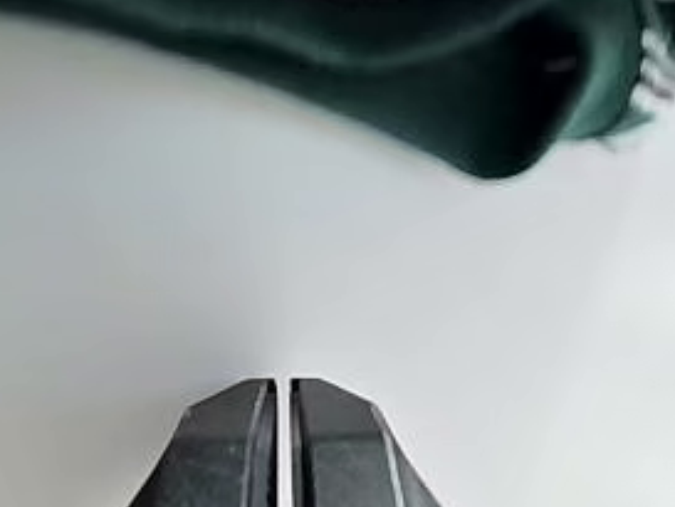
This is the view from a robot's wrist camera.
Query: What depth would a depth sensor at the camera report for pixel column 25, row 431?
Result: 8.5 centimeters
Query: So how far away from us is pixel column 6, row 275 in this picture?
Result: 8.1 centimeters
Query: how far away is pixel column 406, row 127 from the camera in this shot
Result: 11.1 centimeters
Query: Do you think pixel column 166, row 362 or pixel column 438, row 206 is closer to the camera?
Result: pixel column 166, row 362
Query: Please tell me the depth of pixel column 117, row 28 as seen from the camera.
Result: 8.5 centimeters
